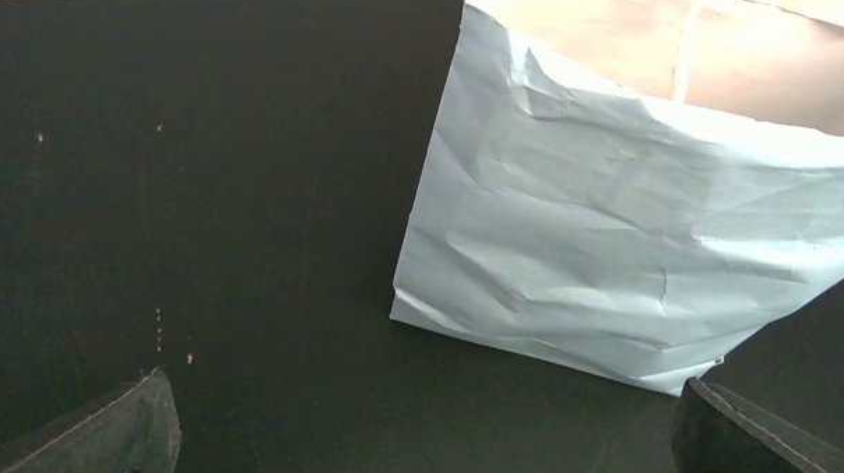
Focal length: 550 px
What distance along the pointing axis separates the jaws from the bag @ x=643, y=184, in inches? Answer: Around 3.4 in forward.
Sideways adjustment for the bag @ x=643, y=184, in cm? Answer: About 6.6 cm right.
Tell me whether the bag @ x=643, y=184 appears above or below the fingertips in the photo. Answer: The bag @ x=643, y=184 appears above the fingertips in the photo.
